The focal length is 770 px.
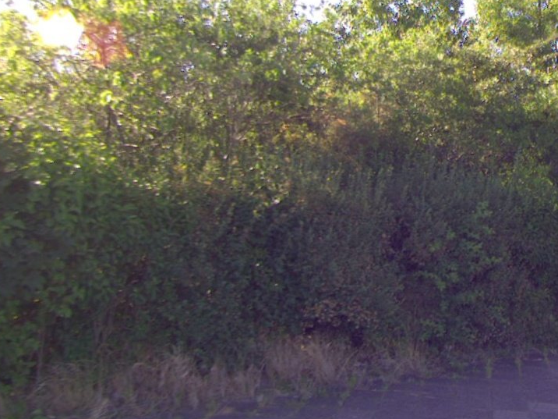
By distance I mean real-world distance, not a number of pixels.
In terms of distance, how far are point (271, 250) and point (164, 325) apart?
3.44ft

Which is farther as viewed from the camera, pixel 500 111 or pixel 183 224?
pixel 500 111

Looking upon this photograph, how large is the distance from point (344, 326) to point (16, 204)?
304cm

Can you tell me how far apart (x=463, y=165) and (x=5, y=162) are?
194 inches

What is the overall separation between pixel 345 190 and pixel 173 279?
5.89ft

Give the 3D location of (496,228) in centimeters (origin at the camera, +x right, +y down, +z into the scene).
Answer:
(227, 19, 783)

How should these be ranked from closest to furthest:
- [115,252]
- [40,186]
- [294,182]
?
[40,186], [115,252], [294,182]

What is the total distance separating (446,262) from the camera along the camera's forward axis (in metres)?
7.39

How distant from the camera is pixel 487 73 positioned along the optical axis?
8.52m

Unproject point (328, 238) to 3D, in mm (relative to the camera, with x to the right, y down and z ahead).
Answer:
(451, 244, 6834)

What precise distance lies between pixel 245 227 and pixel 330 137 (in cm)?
248

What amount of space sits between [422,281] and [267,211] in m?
1.86

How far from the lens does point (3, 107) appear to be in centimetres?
729

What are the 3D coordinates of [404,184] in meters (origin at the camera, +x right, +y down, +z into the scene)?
(1.26, -0.24, 7.58)

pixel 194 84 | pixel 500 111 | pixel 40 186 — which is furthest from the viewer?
pixel 500 111

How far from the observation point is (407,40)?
918cm

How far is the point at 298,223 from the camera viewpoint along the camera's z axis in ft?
22.1

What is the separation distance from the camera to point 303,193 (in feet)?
22.2

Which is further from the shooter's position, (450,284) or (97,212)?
(450,284)

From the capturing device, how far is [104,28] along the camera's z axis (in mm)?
6570

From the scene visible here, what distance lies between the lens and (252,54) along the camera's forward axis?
704 centimetres

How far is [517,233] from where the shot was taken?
7.93m

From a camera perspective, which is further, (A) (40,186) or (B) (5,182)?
(B) (5,182)
